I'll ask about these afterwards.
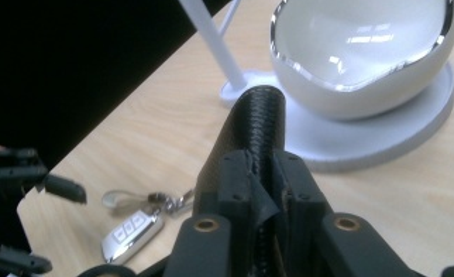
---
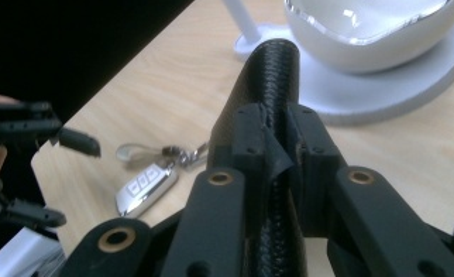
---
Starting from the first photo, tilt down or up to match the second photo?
down
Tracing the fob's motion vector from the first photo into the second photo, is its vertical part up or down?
up
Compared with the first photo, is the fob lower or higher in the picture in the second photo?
higher
